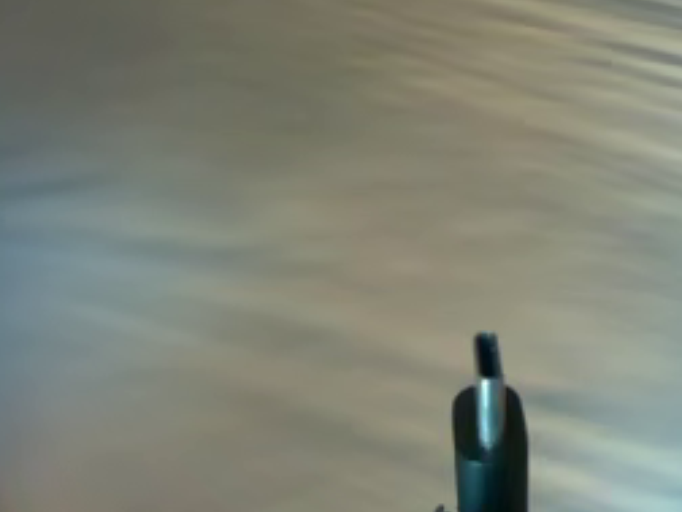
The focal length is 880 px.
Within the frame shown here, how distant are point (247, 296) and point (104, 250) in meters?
0.07

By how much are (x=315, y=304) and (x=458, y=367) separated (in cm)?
4.7

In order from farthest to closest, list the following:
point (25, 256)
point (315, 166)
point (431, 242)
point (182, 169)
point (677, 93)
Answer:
point (25, 256) > point (182, 169) > point (315, 166) > point (431, 242) > point (677, 93)

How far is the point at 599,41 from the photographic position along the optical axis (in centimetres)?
16.8

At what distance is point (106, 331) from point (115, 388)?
19mm

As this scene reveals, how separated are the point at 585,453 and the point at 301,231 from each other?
0.306 ft

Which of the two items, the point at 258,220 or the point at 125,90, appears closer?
the point at 258,220

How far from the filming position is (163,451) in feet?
0.96

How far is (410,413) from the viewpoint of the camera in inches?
8.68

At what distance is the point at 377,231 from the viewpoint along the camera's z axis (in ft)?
0.71

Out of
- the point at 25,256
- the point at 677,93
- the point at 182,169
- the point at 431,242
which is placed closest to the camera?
the point at 677,93

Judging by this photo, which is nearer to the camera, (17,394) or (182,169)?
(182,169)

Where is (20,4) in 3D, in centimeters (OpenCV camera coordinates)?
(-9.9, -8.0, 30.3)

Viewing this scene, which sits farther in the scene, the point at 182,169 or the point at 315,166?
the point at 182,169

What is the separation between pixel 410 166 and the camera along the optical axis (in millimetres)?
207

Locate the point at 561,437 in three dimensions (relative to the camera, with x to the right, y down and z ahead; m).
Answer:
(0.049, 0.041, 0.191)

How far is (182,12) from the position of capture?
9.88 inches

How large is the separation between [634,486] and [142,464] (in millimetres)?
177

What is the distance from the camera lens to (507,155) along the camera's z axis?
0.616ft

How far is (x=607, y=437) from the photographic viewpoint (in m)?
0.18

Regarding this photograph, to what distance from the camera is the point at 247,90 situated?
0.784 ft

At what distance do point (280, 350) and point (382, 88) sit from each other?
8.1 cm

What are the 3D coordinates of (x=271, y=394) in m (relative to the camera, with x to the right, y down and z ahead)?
(-0.018, 0.039, 0.254)
